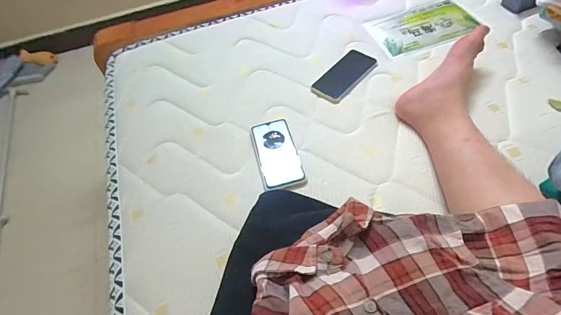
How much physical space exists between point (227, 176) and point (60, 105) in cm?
129.7

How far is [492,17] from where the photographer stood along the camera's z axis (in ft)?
2.83

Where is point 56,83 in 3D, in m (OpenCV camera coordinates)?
(-1.005, -0.331, 1.571)

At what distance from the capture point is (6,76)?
1.45 metres

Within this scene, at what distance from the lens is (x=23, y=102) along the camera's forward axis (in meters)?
1.41

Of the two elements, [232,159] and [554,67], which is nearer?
[232,159]

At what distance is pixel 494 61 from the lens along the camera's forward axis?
2.425ft

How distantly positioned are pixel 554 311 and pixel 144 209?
0.58 meters

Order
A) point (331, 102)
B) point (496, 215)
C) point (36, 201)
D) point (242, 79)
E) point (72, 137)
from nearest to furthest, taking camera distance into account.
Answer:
1. point (496, 215)
2. point (331, 102)
3. point (242, 79)
4. point (36, 201)
5. point (72, 137)

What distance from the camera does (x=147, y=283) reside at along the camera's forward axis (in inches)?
20.77

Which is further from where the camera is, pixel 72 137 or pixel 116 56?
pixel 72 137

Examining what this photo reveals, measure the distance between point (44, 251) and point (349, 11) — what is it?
127.4 centimetres

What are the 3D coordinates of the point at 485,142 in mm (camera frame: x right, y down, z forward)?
(325, -25, 554)

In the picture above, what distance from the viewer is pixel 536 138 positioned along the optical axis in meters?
0.62

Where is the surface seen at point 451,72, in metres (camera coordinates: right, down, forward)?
(0.316, -0.157, 0.646)

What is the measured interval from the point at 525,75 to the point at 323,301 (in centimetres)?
67.3

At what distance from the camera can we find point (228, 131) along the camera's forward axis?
69.5 cm

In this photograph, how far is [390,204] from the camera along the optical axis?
1.872ft

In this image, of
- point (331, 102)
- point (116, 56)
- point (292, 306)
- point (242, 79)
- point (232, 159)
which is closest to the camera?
point (292, 306)

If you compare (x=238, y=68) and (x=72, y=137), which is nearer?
(x=238, y=68)

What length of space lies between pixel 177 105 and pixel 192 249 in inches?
13.35

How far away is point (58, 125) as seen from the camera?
1493 millimetres

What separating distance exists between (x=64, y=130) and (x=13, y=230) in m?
0.53
